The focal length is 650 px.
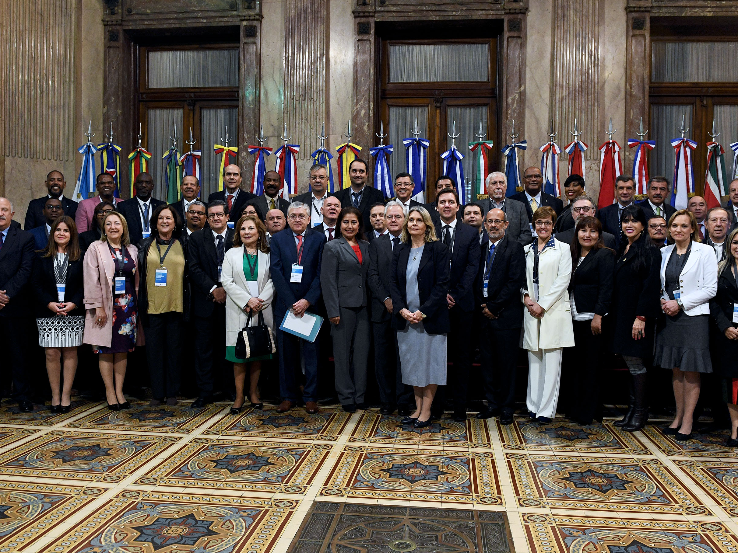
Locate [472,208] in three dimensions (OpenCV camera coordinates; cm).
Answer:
(91, -60, 570)

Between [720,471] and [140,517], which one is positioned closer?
[140,517]

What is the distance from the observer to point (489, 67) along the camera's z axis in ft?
32.1

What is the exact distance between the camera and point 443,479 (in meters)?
4.03

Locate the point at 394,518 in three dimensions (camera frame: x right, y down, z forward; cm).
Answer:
(14, 128, 343)

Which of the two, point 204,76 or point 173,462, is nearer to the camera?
point 173,462

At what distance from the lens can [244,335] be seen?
5501 mm

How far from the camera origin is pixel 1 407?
5821mm

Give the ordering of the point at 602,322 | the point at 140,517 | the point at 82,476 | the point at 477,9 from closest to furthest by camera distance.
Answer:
1. the point at 140,517
2. the point at 82,476
3. the point at 602,322
4. the point at 477,9

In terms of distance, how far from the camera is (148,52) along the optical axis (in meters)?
10.3

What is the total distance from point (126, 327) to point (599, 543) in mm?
4228

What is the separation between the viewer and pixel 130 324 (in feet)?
18.8

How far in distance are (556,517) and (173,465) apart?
7.92ft

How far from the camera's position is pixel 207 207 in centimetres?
687

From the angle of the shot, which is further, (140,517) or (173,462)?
(173,462)

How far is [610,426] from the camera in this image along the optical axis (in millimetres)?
5429

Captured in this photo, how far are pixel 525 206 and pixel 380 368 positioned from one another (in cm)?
243

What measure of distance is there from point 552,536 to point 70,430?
375 centimetres

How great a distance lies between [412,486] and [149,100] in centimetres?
847

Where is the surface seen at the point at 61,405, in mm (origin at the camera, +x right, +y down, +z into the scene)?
(-2721, 1143, 5714)

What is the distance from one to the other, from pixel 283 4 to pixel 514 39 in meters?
3.40

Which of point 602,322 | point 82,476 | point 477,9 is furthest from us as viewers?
point 477,9

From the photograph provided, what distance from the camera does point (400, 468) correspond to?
424 cm
